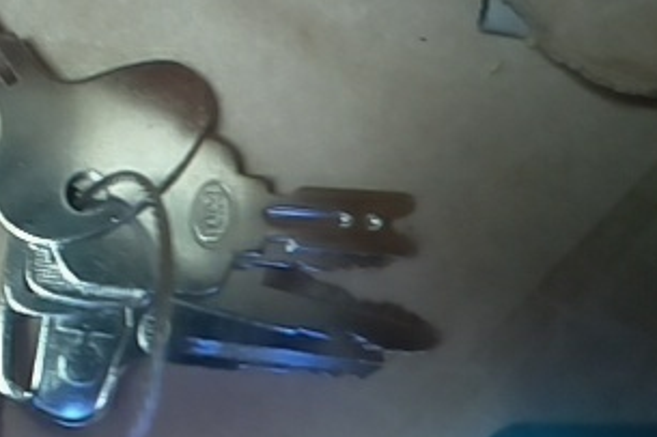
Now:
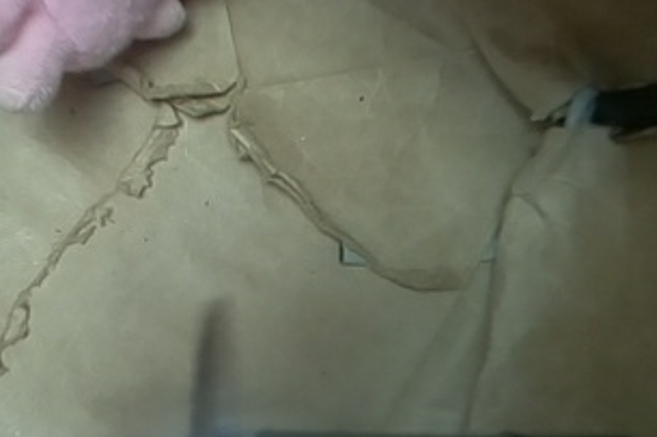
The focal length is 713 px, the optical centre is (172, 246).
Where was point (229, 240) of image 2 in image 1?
out of view
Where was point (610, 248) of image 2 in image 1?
out of view
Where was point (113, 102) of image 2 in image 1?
out of view
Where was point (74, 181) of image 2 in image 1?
out of view
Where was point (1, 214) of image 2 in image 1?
out of view
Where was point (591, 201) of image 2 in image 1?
out of view
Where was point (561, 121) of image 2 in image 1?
out of view
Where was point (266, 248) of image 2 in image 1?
out of view
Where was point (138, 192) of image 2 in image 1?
out of view
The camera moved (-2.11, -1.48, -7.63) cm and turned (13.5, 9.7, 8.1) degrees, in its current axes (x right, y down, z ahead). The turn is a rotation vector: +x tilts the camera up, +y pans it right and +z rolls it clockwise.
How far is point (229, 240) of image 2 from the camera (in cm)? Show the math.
Match in image 1: out of view, so can't triangulate
Depth ≈ 18.1 cm
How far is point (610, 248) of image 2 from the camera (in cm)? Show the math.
Match in image 1: out of view, so can't triangulate
Depth ≈ 15.4 cm
